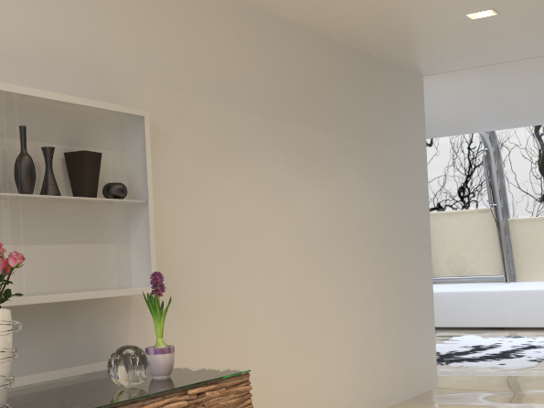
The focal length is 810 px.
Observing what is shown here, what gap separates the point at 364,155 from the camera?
21.3 ft

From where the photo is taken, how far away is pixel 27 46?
382cm

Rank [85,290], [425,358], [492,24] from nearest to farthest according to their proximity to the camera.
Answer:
1. [85,290]
2. [492,24]
3. [425,358]

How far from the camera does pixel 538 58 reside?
700cm

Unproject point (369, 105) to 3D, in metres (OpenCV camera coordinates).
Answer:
(0.80, -0.80, 6.62)

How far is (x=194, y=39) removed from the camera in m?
4.81

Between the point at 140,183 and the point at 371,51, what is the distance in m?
3.12

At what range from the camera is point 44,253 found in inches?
141

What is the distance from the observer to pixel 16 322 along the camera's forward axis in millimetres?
2900

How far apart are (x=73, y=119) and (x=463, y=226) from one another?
9.97 meters

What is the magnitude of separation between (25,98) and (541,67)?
522cm

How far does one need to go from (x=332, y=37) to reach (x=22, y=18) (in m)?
2.85

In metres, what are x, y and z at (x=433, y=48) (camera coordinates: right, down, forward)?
(1.31, -1.26, 6.56)

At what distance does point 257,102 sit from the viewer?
530 centimetres

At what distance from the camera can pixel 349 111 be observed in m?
6.33

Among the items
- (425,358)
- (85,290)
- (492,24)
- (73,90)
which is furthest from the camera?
(425,358)

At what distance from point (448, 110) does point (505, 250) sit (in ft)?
12.6

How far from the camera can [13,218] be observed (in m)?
3.46

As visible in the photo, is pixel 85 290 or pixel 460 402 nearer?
pixel 85 290

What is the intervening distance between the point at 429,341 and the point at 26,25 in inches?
188

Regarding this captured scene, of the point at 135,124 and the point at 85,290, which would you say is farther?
the point at 135,124

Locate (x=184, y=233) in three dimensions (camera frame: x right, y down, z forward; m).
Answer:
(-0.49, 0.17, 4.60)

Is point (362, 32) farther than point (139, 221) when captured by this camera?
Yes
